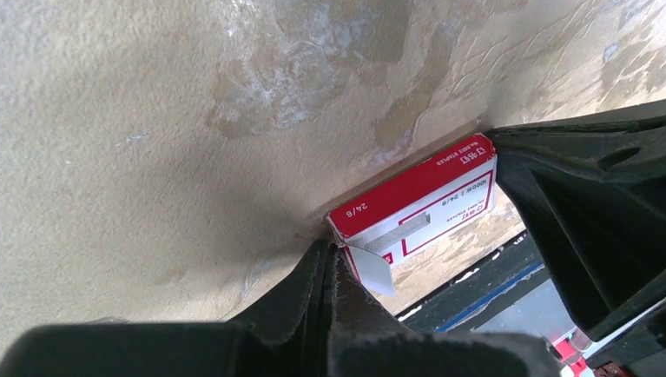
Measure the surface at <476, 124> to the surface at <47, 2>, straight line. I'd say 133 millimeters.
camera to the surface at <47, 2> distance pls The surface at <47, 2> sits about 66 millimeters away.
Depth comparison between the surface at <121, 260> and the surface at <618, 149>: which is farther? The farther one is the surface at <121, 260>.
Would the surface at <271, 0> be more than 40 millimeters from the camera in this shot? yes
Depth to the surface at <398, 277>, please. The surface at <398, 277> sits about 202 millimeters away.
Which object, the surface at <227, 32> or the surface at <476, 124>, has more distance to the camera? The surface at <476, 124> is the more distant one.
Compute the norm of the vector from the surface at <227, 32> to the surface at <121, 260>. 72 millimeters or so.
